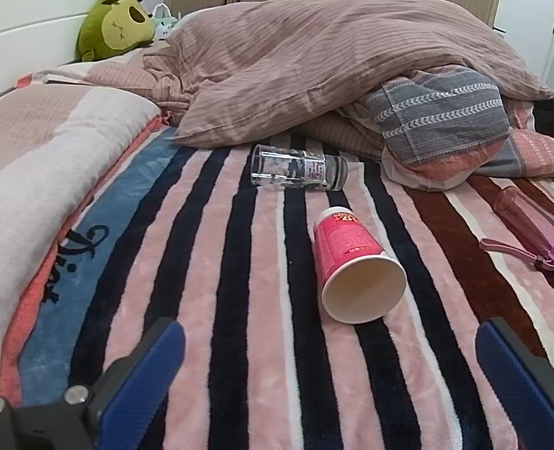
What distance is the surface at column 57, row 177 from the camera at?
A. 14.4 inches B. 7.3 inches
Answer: A
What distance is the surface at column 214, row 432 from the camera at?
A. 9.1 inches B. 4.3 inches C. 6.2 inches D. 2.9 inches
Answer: A
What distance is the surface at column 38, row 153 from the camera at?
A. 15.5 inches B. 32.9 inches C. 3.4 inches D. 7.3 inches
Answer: A
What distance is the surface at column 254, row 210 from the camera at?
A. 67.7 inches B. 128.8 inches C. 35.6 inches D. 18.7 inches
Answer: D
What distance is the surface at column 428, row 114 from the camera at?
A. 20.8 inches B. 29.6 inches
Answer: A
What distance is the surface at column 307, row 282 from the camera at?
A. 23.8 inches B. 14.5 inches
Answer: B
